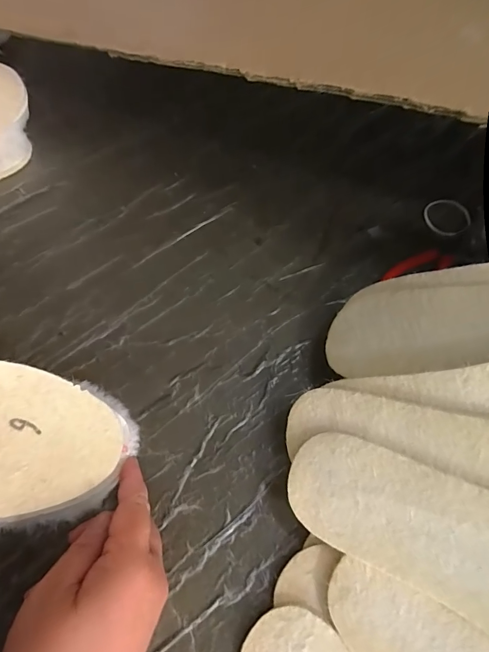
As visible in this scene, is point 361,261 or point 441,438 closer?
point 441,438

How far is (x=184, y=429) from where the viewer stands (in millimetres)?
289

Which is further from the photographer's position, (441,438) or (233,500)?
(233,500)

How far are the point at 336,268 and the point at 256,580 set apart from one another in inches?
9.72

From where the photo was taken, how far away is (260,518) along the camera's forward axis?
0.863ft

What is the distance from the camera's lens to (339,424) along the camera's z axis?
245 millimetres

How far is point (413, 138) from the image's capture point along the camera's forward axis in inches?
16.36

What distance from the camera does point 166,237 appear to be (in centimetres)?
36.2

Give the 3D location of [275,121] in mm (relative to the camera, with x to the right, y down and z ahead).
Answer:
(35, -230, 433)

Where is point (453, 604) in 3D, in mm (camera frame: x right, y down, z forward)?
(111, 148, 204)

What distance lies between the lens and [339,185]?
1.252ft

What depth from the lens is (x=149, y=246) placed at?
0.358 m

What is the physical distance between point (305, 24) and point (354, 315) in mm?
462

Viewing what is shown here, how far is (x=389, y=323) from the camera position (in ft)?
0.840

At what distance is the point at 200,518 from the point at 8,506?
11.7cm

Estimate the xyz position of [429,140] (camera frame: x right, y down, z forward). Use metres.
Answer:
(0.199, -0.200, 0.413)

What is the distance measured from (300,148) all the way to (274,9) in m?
0.232

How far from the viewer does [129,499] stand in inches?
9.10

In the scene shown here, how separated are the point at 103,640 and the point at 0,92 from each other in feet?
1.476

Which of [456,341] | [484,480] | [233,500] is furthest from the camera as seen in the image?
[233,500]

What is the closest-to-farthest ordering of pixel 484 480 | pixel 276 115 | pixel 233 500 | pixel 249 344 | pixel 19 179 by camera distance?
pixel 484 480 → pixel 233 500 → pixel 249 344 → pixel 19 179 → pixel 276 115

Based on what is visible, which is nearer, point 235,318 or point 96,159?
point 235,318

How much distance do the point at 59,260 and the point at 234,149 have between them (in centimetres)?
21.2
